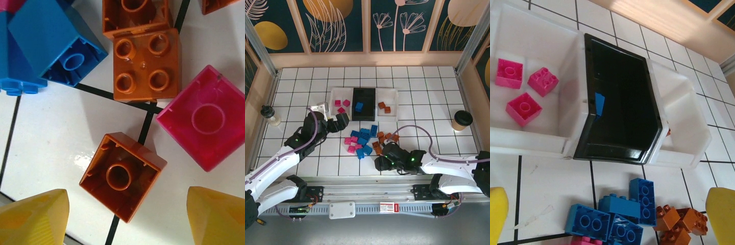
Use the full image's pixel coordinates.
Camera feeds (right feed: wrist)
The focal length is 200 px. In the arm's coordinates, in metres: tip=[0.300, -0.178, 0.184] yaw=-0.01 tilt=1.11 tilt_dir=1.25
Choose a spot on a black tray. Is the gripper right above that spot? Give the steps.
Black tray: at (624, 92)
Where the gripper would land: (521, 225)
Offset right in the picture: about 0.134 m
Offset up in the picture: about 0.230 m
Picture right, in the arm's axes = (cos(yaw), sin(yaw)) = (cos(-0.01), sin(-0.01)) = (1.000, -0.010)
Picture up, in the arm's axes = (-sin(yaw), cos(yaw)) = (0.010, 1.000)
Move = offset right * picture right + offset up * picture up = 0.134 * (1.000, -0.010) + 0.230 * (0.010, 1.000) = (0.136, 0.229) m
New position = tip + move = (0.300, -0.178) + (0.136, 0.229) = (0.436, 0.051) m
Length of the move = sqrt(0.136^2 + 0.229^2) = 0.266 m
Lined up (within 0.02 m)? 0.266 >= 0.02, so no
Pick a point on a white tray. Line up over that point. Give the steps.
White tray: at (686, 128)
Where the gripper would land: (521, 225)
Offset right in the picture: about 0.264 m
Offset up in the picture: about 0.182 m
Picture right, in the arm's axes = (cos(yaw), sin(yaw)) = (cos(-0.01), sin(-0.01)) = (1.000, -0.010)
Picture up, in the arm's axes = (-sin(yaw), cos(yaw)) = (0.010, 1.000)
Move = offset right * picture right + offset up * picture up = 0.264 * (1.000, -0.010) + 0.182 * (0.010, 1.000) = (0.266, 0.179) m
New position = tip + move = (0.300, -0.178) + (0.266, 0.179) = (0.566, 0.001) m
Length of the move = sqrt(0.266^2 + 0.179^2) = 0.321 m
Lined up to begin with (within 0.02 m)? 0.321 >= 0.02, so no
